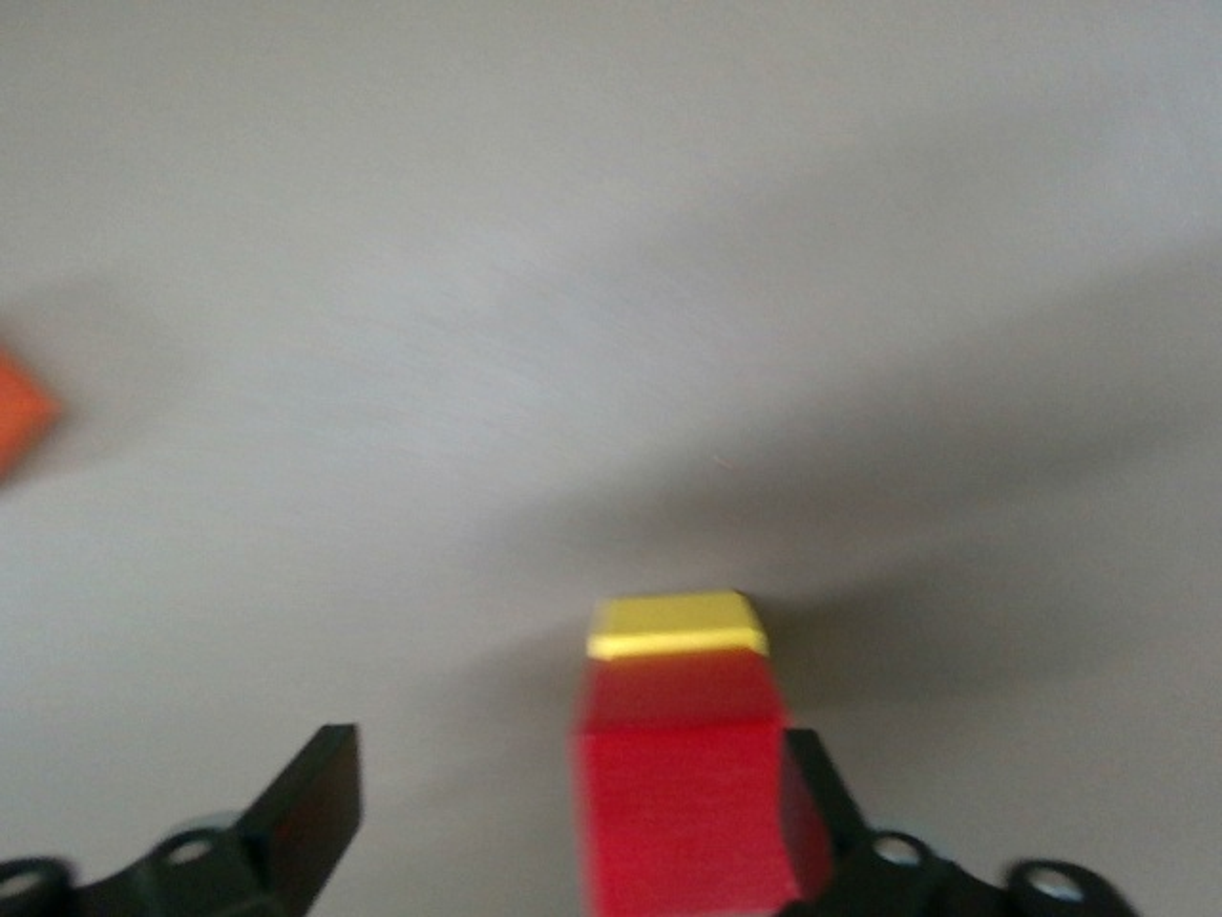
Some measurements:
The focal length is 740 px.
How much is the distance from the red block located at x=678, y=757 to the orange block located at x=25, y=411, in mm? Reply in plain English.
Somewhere around 249 mm.
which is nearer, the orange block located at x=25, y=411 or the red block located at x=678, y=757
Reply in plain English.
Going with the red block.
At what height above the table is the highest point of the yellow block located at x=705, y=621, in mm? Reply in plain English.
Its top is 36 mm up.
